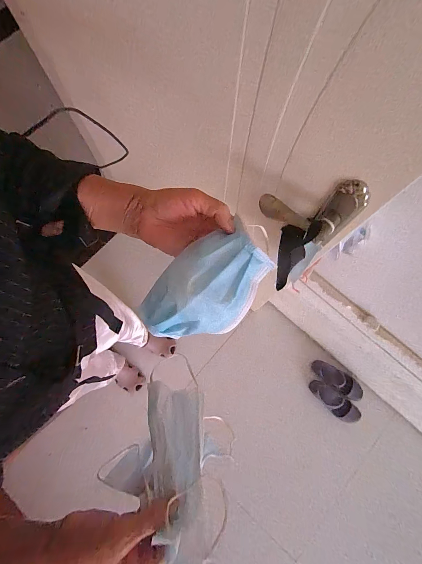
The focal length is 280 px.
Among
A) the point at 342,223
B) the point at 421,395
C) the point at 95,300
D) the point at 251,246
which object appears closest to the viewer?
the point at 251,246

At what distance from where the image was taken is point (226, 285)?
28.6 centimetres

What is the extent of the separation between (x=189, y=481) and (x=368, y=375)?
1.117 meters

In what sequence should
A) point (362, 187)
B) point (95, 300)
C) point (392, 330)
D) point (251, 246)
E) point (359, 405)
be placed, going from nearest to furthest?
1. point (251, 246)
2. point (362, 187)
3. point (95, 300)
4. point (392, 330)
5. point (359, 405)

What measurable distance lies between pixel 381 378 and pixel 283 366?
395 millimetres

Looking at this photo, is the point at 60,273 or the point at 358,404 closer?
the point at 60,273

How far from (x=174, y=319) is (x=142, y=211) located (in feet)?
0.415

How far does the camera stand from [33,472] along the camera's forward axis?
34.92 inches

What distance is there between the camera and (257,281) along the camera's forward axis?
0.316 m

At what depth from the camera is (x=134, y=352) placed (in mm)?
1264

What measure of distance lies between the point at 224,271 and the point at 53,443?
1.083 m

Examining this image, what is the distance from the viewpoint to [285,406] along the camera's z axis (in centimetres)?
130.1

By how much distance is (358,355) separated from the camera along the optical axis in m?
1.105

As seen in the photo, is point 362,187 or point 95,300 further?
point 95,300

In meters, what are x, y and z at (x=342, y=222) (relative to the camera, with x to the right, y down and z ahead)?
(0.208, -0.094, 0.441)

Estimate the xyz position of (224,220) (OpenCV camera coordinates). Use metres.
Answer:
(0.014, -0.066, 0.300)

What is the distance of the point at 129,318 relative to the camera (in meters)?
0.979

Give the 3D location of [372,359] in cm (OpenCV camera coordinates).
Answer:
(61.2, 29.1, 105.6)

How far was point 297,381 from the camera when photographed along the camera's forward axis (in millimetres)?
1309

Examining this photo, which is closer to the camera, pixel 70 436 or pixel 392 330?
pixel 392 330

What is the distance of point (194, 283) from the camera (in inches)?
11.14

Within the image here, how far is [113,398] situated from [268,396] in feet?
2.247

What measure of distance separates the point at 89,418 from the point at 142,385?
9.23 inches
